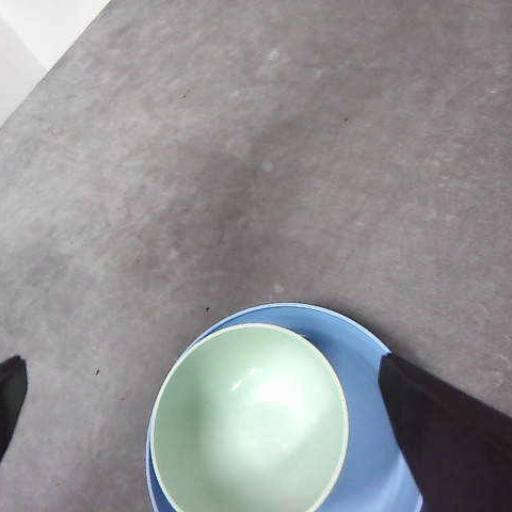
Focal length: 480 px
Question: Lateral offset, tool tip to the plate at (365, 352)? (Unit: centimetres) Use a full sentence.
Answer: Measured left/right from the fingertips, the plate at (365, 352) sits 11.7 cm right.

Question: How far is the bowl at (250, 421) from the fingertips, broken down into sideways, up-down and forward-back? (Unit: centimetres) Use a full sentence.
Answer: The TCP reaches the bowl at (250, 421) after a tool-frame translation of 3.6 cm right, 18.2 cm down and 19.4 cm forward.

Question: What is the remaining forward travel for the fingers to reach the plate at (365, 352)? (Unit: centimetres) Use a full sentence.
Answer: The axial distance from the jaws to the plate at (365, 352) is 19.4 cm.

